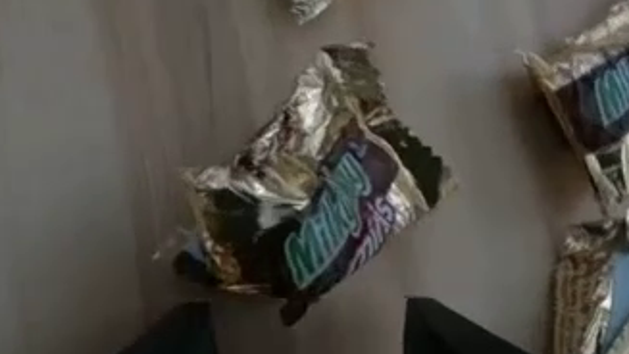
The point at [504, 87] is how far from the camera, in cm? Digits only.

13.5

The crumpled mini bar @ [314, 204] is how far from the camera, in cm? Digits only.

9.9

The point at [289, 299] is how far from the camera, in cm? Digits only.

9.7

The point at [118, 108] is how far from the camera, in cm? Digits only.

10.9

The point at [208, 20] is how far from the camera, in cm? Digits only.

11.7

